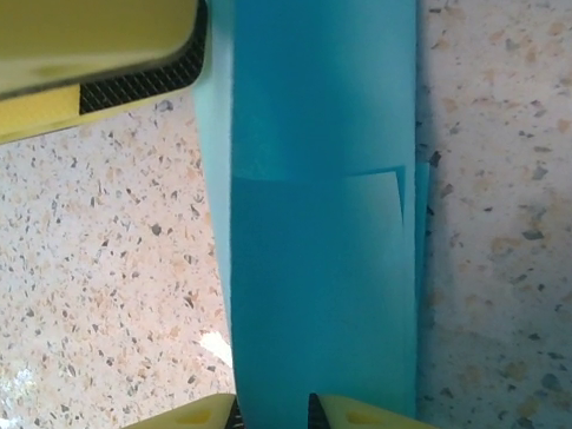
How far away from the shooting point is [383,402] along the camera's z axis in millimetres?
94

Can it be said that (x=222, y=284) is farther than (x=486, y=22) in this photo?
Yes

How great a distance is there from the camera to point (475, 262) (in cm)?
9.4

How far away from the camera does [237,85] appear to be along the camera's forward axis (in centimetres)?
10.0

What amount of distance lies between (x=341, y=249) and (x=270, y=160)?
0.078ft

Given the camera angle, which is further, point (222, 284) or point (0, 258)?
point (0, 258)

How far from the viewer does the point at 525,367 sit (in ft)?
0.29

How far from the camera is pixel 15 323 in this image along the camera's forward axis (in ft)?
0.56

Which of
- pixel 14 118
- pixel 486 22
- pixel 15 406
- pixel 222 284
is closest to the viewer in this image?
pixel 14 118

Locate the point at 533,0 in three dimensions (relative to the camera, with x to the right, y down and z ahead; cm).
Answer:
(4.8, -4.1, 9.3)

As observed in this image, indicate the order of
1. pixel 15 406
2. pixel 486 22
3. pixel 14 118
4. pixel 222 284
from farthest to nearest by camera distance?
pixel 15 406 > pixel 222 284 > pixel 486 22 > pixel 14 118

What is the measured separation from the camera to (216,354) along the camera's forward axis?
123 millimetres

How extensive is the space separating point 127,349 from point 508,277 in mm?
109

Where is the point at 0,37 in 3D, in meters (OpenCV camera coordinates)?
(-0.020, -0.013, 0.033)

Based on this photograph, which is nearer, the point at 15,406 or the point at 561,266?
the point at 561,266

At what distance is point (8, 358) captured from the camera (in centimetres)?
17.1

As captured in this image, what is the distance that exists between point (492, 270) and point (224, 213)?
0.06 metres

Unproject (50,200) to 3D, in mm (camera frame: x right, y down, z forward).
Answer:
(-85, -5, 163)

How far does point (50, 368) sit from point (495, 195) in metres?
0.15

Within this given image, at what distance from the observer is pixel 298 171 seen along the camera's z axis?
98mm

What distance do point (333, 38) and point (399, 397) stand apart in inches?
3.02

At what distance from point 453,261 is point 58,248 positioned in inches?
5.16

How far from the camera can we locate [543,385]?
0.283 feet
